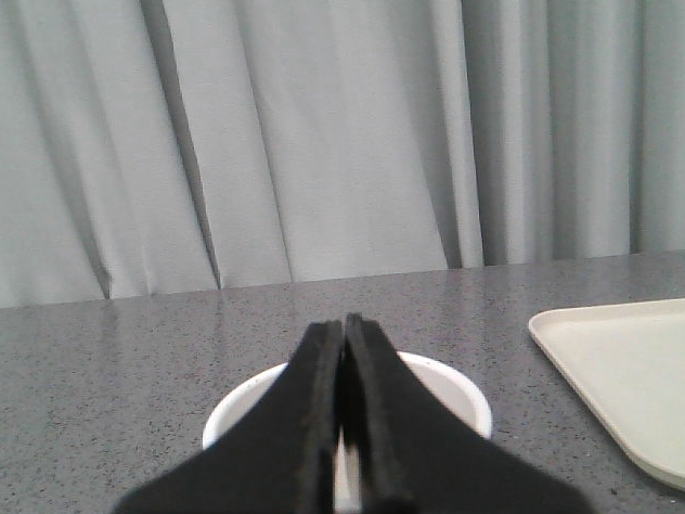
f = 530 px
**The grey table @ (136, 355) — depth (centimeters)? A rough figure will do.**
48 cm

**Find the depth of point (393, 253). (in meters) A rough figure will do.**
0.64 m

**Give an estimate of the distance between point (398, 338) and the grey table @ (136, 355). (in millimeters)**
235 mm

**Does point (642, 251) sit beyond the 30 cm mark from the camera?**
yep

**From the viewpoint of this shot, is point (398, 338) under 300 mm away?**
nope

